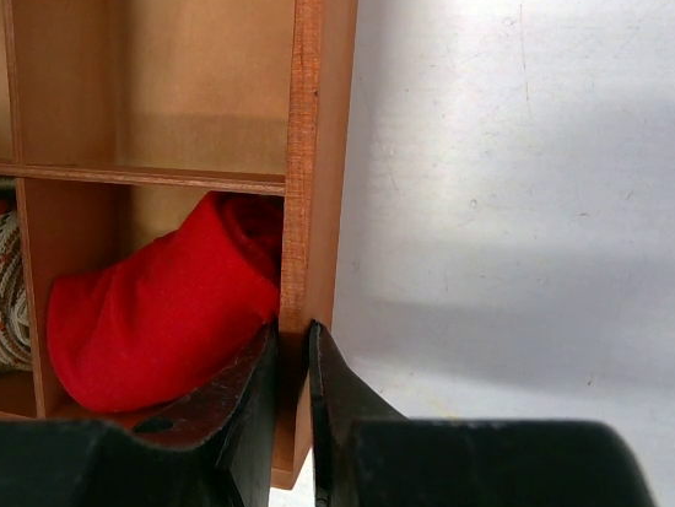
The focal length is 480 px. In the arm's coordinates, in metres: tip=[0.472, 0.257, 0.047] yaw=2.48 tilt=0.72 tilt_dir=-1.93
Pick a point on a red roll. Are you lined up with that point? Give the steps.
Red roll: pixel (144, 328)
Going straight down, the gripper lands at: (292, 335)
Offset right in the picture ≈ -0.040 m
Offset up in the picture ≈ 0.006 m
Picture right, in the arm's axes = (cos(yaw), sin(yaw)) = (cos(2.48), sin(2.48)) = (-0.789, 0.614)
Picture up, in the arm's axes = (-sin(yaw), cos(yaw)) = (-0.614, -0.789)
Move = offset right · picture right + offset up · picture up = -0.040 · (-0.789, 0.614) + 0.006 · (-0.614, -0.789) = (0.028, -0.029) m
Target = tip + move = (0.472, 0.257) + (0.028, -0.029) = (0.500, 0.228) m
Distance to move = √(0.028² + (-0.029)²) = 0.040 m
Lined up (within 0.02 m)? 0.040 ≥ 0.02, so no
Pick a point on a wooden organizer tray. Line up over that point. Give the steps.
Wooden organizer tray: pixel (127, 100)
Going straight down, the gripper lands at: (292, 335)
Offset right in the picture ≈ -0.070 m
Offset up in the picture ≈ 0.076 m
Picture right, in the arm's axes = (cos(yaw), sin(yaw)) = (cos(2.48), sin(2.48)) = (-0.789, 0.614)
Picture up, in the arm's axes = (-sin(yaw), cos(yaw)) = (-0.614, -0.789)
Move = offset right · picture right + offset up · picture up = -0.070 · (-0.789, 0.614) + 0.076 · (-0.614, -0.789) = (0.009, -0.103) m
Target = tip + move = (0.472, 0.257) + (0.009, -0.103) = (0.481, 0.154) m
Distance to move = √(0.009² + (-0.103)²) = 0.103 m
Lined up before the move (within 0.02 m)? 0.103 ≥ 0.02, so no
